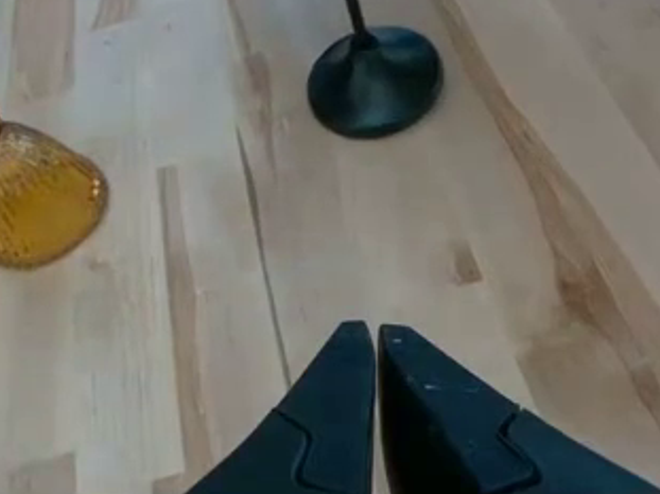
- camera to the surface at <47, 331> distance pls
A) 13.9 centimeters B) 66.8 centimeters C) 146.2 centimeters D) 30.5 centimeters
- D
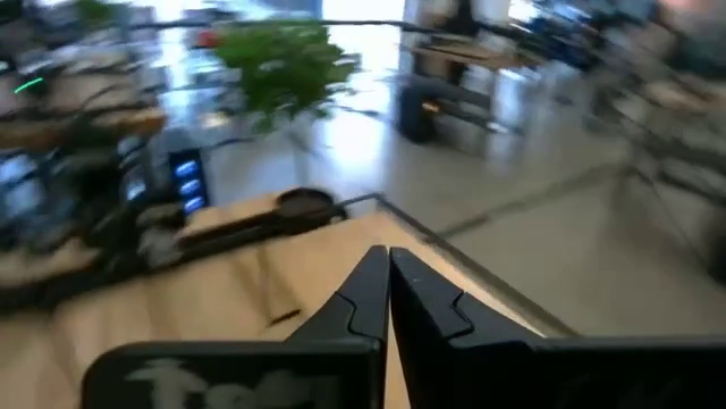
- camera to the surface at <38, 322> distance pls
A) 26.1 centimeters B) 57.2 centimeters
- B
